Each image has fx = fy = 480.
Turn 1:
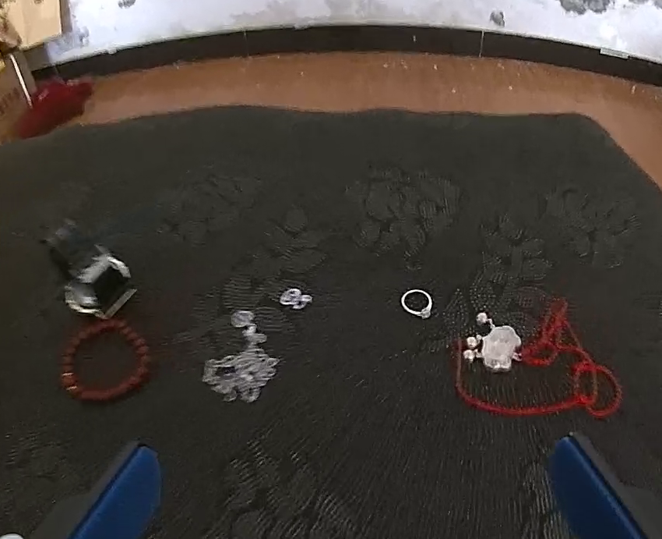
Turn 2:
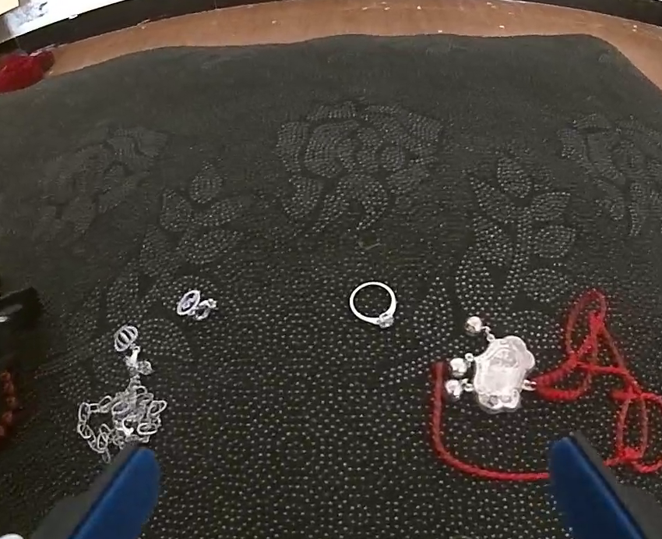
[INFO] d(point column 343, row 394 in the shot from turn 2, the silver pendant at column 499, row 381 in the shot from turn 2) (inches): 2.4
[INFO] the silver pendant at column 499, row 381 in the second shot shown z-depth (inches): 6.8
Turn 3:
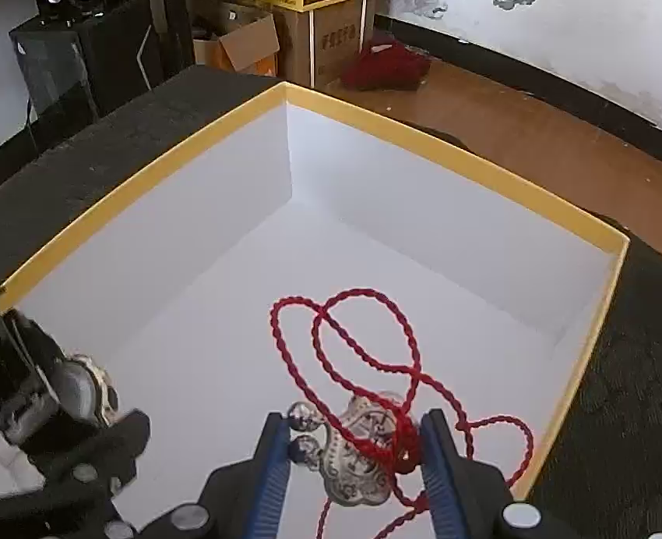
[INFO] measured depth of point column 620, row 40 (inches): 43.5
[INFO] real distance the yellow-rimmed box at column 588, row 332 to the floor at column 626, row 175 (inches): 49.7
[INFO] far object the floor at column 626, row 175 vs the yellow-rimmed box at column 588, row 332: floor
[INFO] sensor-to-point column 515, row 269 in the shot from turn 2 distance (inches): 8.1
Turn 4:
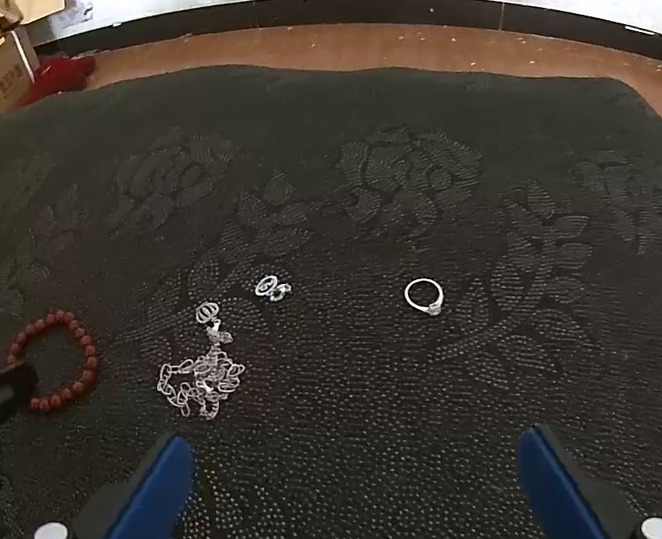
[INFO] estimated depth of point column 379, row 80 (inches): 14.6
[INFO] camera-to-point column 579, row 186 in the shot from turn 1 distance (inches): 14.7
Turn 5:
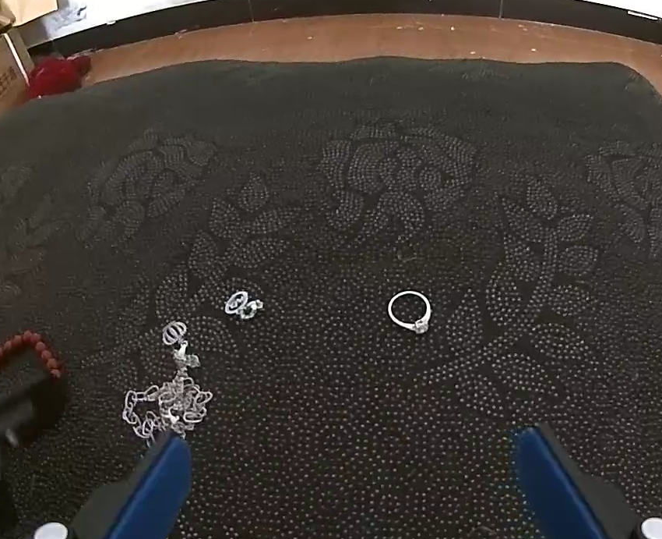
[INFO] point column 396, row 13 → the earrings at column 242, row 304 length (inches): 55.8
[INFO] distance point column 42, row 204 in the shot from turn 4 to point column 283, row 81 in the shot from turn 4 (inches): 8.5
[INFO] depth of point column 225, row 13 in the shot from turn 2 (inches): 52.2
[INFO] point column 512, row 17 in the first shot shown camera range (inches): 52.8
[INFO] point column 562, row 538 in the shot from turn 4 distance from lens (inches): 3.0
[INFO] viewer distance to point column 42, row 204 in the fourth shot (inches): 12.4
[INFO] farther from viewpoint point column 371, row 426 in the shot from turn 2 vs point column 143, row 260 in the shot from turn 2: point column 143, row 260 in the shot from turn 2
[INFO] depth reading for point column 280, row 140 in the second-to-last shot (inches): 12.9
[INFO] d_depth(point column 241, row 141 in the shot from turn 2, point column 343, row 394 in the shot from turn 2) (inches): 3.5
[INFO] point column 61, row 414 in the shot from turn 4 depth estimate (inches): 8.4
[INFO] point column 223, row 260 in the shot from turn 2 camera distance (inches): 8.7
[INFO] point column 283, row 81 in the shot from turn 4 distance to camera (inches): 14.9
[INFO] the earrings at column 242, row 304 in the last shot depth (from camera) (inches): 8.8
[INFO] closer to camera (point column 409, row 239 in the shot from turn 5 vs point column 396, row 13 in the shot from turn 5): point column 409, row 239 in the shot from turn 5
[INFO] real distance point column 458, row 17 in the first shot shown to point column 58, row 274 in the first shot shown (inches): 57.6
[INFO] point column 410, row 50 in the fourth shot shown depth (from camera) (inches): 50.3
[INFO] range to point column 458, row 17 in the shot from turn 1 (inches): 54.0
